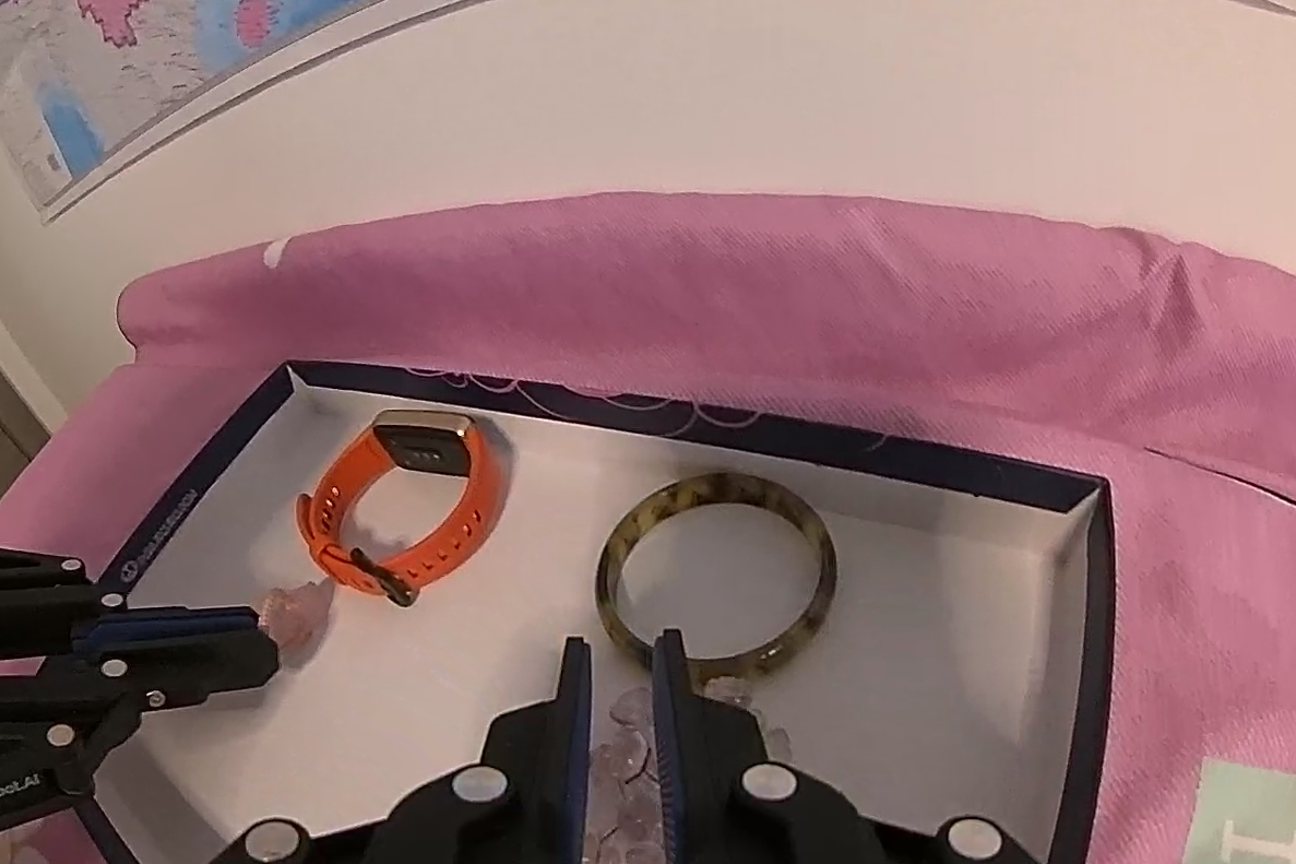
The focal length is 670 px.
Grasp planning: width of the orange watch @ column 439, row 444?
6.5cm
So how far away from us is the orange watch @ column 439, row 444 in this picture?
21.1cm
